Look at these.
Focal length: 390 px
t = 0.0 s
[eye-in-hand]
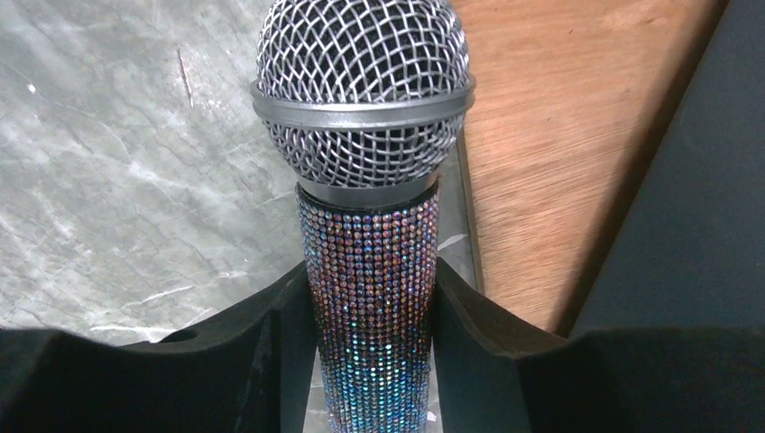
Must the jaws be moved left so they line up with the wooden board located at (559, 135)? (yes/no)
no
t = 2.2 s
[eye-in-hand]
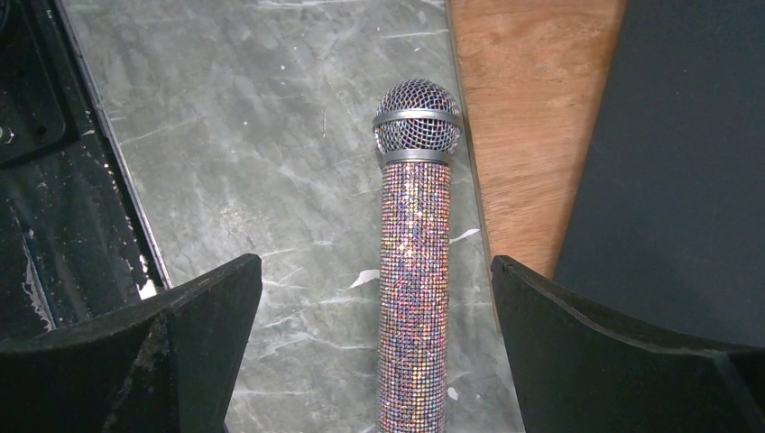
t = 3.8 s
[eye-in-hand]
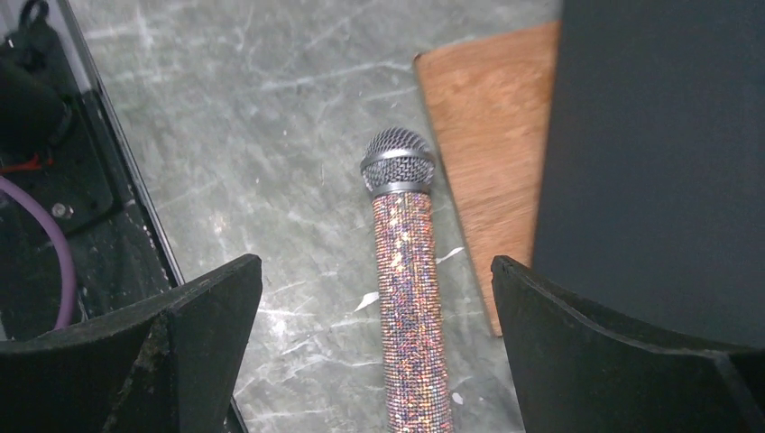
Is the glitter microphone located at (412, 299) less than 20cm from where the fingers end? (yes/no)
yes
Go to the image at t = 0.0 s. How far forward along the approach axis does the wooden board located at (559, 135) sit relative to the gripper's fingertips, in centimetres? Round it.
Approximately 3cm.
